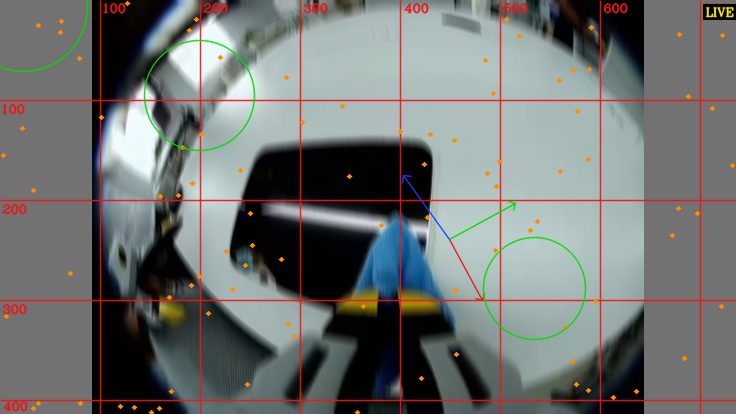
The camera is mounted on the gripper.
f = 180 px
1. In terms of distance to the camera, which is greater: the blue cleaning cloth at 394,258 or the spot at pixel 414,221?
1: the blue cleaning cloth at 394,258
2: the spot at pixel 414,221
2
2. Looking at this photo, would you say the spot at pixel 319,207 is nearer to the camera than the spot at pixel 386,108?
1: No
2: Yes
2
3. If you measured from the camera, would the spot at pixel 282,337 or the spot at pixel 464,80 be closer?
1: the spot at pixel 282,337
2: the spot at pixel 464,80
1
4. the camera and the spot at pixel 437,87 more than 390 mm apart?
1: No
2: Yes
1
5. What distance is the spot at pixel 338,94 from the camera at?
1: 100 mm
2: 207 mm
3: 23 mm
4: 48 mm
2
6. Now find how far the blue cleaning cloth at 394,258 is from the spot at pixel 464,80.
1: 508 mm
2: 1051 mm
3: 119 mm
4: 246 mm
4
